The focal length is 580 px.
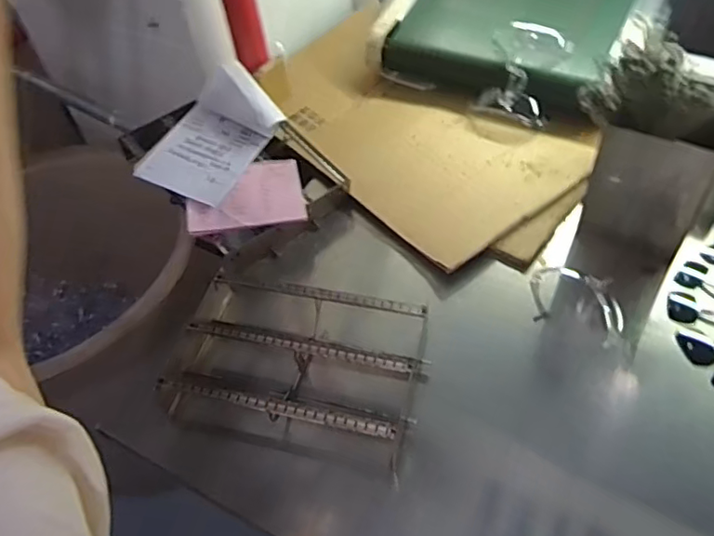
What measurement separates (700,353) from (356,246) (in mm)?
871

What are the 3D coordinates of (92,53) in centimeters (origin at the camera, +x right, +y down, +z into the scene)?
(-56.7, -46.0, 124.7)

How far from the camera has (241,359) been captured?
728 mm

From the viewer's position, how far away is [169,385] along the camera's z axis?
713 millimetres

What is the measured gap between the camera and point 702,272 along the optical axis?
33.12 inches

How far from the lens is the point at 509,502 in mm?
1312

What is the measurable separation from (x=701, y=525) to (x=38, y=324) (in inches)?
62.45

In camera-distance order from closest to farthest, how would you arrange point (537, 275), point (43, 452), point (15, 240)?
point (43, 452) → point (15, 240) → point (537, 275)

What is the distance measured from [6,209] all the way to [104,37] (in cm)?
99.3

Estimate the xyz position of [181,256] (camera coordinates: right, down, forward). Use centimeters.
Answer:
(-33.7, -2.2, 111.7)

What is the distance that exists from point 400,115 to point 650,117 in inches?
19.58

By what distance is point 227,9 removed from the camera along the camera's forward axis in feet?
3.134

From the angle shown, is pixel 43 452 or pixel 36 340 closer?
pixel 43 452

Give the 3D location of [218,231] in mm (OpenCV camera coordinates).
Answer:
(-208, -55, 868)

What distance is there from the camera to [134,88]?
1255 mm

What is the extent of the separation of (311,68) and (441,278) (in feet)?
1.938

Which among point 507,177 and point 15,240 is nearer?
point 15,240

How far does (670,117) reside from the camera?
69.6 cm

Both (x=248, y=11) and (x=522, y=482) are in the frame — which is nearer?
(x=248, y=11)

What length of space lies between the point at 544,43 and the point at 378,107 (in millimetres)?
322

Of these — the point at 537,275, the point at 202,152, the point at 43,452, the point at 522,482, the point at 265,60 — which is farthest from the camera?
the point at 522,482

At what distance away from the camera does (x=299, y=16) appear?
4.535ft

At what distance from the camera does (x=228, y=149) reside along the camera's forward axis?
0.953 m
